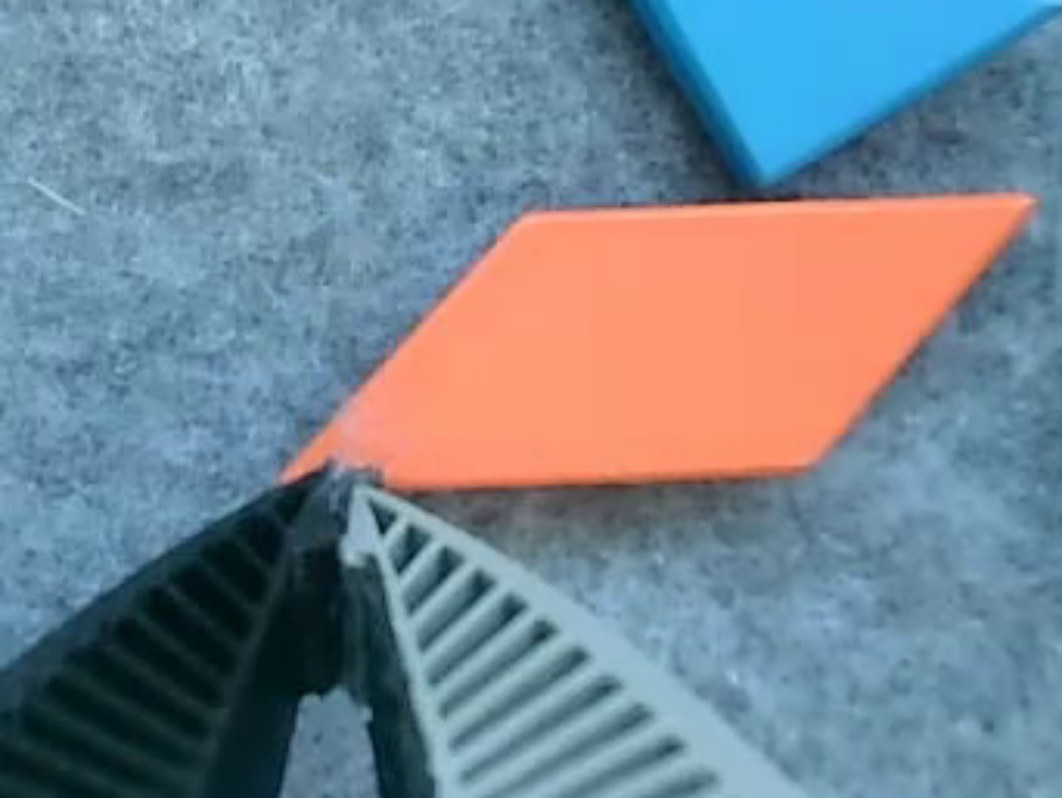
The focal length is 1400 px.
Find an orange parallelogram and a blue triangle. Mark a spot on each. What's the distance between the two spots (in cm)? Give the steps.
Orange parallelogram: at (678, 349), depth ~ 12.7 cm
Blue triangle: at (802, 23), depth ~ 13.0 cm
Gap across the image ~ 3.2 cm
Depth gap = 13.0 - 12.7 = 0.3 cm
Straight-line distance = sqrt(gap across the image**2 + depth gap**2) = sqrt(3.2**2 + 0.3**2) = 3.2 cm
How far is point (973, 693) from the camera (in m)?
0.133
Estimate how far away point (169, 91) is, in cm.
13.9
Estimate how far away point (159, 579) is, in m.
0.109
